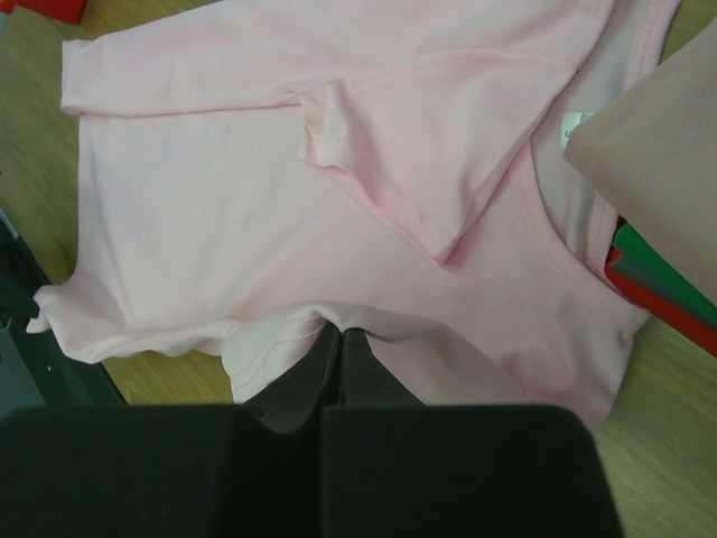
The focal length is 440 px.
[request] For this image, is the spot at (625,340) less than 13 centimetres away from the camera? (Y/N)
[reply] N.
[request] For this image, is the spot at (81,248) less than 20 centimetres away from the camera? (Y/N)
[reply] N.
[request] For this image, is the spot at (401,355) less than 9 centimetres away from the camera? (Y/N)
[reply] N.
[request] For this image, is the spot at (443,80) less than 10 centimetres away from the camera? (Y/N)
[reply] N.
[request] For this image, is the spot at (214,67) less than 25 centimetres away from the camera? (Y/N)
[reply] N.
